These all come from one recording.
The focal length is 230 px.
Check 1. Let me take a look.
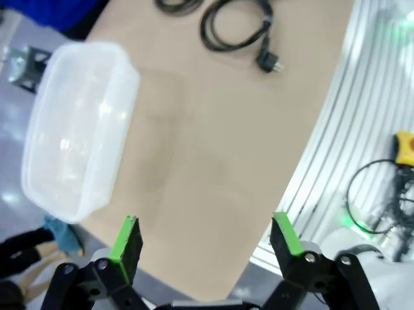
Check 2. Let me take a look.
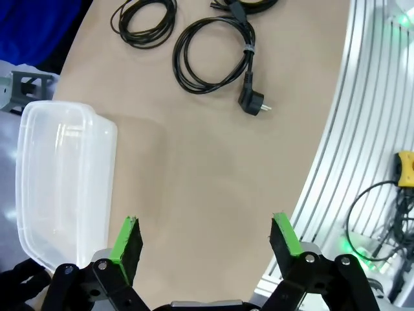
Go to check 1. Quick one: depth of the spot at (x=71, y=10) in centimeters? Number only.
55.7
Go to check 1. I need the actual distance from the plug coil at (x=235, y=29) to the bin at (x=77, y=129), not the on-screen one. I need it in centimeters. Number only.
41.6
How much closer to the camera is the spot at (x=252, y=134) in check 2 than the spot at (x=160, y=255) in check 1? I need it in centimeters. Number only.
6.4
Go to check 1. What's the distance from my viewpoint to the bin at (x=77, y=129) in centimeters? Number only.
49.0
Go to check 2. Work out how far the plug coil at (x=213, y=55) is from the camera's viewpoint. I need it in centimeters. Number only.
39.5
